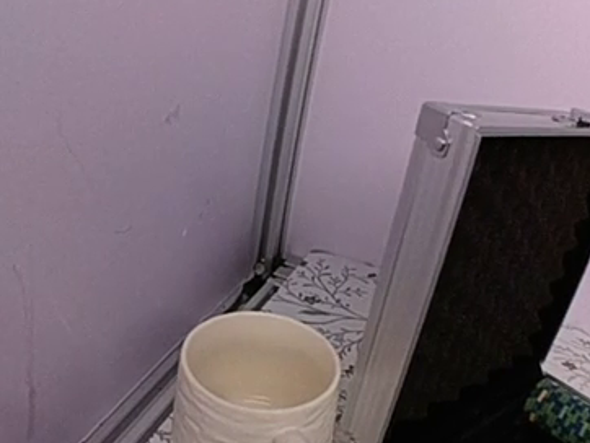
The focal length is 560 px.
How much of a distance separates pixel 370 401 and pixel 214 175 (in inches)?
10.33

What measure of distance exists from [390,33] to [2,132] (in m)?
0.390

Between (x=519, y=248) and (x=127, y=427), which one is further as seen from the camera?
(x=127, y=427)

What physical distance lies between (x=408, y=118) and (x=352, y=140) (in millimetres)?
63

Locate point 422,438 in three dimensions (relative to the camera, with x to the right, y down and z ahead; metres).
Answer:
(0.077, 0.133, 0.316)

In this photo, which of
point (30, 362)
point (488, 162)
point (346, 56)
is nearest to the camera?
point (488, 162)

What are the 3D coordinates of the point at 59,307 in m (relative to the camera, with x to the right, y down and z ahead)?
(-0.145, 0.050, 0.318)

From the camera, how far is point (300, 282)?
554 millimetres

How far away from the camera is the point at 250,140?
1.721ft

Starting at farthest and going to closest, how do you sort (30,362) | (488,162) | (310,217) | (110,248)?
(310,217), (110,248), (30,362), (488,162)

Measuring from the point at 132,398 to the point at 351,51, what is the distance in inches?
15.03

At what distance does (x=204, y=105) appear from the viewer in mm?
425

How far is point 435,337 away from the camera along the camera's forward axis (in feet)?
0.952

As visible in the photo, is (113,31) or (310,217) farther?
(310,217)

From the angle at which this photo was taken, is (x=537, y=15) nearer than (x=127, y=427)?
No

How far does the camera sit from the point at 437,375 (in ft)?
1.029

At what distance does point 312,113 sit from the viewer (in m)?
0.576

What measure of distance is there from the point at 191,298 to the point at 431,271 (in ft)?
0.989

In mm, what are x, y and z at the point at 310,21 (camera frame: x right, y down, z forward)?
(12, -197, 525)

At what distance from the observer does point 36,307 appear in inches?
11.75

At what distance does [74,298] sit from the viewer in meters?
0.331

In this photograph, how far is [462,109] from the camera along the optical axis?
224 millimetres

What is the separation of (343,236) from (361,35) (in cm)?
21.9
